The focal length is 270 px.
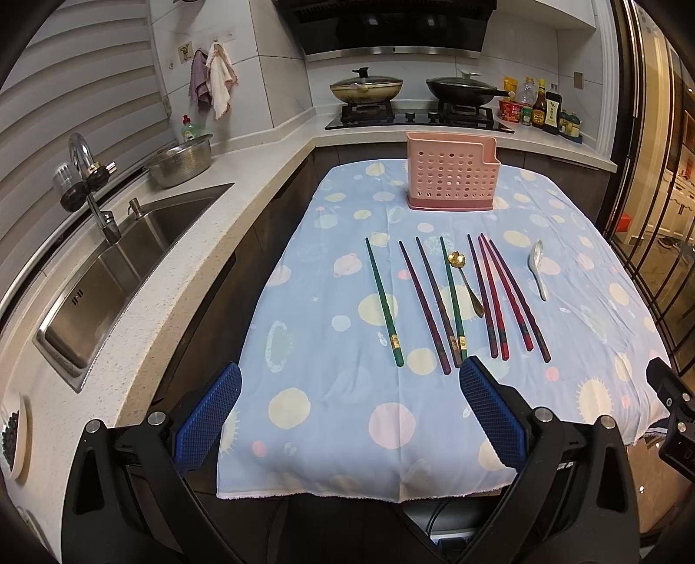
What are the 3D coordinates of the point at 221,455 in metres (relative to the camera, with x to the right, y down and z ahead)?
(-0.141, 0.194, 0.226)

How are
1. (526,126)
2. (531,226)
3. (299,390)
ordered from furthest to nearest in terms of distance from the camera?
(526,126) > (531,226) > (299,390)

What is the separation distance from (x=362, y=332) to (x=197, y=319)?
24.1cm

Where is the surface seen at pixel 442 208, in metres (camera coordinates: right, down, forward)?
(0.189, -0.145, 0.498)

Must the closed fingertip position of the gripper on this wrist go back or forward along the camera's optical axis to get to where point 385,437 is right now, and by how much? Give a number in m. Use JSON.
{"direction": "forward", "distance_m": 0.095}

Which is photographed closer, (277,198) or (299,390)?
(299,390)

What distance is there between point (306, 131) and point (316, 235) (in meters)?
0.720

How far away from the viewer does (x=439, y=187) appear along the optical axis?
47.2 centimetres

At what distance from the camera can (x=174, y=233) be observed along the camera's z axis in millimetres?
680

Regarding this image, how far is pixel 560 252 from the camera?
0.378 m

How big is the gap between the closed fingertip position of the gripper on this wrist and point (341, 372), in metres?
0.166

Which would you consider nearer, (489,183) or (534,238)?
(534,238)

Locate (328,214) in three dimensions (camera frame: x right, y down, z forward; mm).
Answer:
(-40, -135, 528)

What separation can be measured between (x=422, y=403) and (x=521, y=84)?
63.39 inches

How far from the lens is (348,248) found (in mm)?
440

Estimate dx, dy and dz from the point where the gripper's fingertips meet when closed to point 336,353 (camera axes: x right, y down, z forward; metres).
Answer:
(-0.013, 0.048, 0.171)

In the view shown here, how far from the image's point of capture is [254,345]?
322mm

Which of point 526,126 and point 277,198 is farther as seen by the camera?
point 526,126

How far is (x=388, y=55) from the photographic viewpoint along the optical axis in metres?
0.999

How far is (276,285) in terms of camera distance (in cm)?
39.7

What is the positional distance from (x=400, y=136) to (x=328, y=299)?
719 millimetres

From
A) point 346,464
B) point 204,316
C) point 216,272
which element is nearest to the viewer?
point 346,464

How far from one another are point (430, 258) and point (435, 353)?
16.7cm

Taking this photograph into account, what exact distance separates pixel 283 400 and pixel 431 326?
0.192 meters

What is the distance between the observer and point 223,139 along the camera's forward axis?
88.0cm

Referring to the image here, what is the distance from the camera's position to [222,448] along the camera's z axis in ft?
0.754

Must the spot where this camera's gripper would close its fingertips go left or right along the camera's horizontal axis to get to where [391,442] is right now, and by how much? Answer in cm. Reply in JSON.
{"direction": "right", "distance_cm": 4.2}
